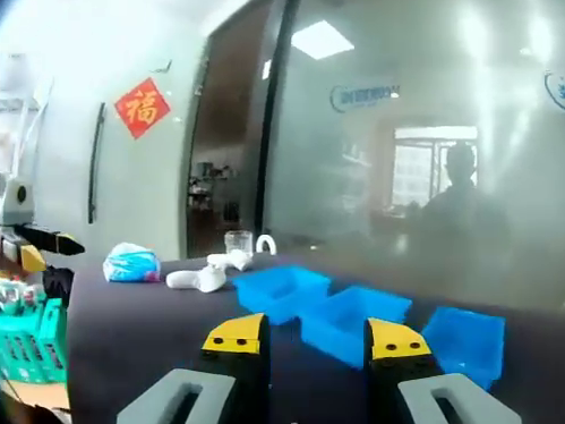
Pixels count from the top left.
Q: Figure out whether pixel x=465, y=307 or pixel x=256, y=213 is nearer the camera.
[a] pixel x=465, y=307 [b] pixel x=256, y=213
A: a
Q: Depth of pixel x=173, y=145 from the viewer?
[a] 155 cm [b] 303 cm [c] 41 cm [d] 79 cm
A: a
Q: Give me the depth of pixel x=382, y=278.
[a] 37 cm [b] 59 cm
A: b
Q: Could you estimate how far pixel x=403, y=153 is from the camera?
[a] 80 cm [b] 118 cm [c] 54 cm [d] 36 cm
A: c
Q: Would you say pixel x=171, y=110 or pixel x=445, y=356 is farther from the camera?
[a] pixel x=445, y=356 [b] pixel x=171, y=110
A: b
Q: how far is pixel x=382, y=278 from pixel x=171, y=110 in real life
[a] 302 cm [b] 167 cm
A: b
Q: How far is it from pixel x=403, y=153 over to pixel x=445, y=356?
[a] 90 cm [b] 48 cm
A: b
